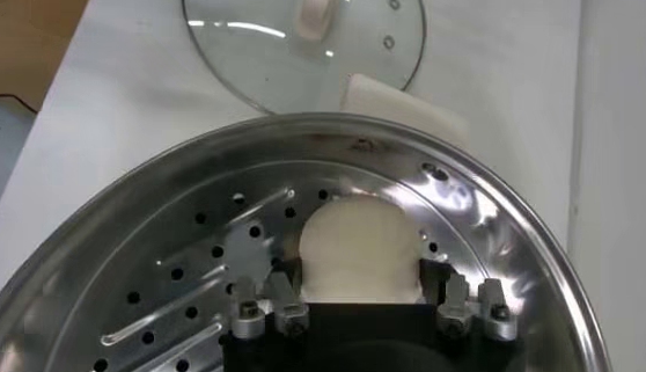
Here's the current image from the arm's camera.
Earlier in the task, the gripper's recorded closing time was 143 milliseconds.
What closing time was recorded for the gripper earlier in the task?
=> The recorded closing time was 143 milliseconds.
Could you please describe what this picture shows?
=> A black gripper with metal fittings is positioned with a rounded, cream-coloured object over a perforated metal pan, with a transparent lid resting on a white surface behind it.
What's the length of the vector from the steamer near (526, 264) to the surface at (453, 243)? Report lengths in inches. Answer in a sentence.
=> It comes to 1.8 inches.
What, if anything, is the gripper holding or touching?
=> A rounded, cream-coloured object
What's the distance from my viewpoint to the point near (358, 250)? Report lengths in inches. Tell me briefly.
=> 8.8 inches.
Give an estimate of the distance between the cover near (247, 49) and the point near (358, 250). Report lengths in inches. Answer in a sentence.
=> It's about 11.0 inches.
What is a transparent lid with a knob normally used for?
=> Covering a pot or pan
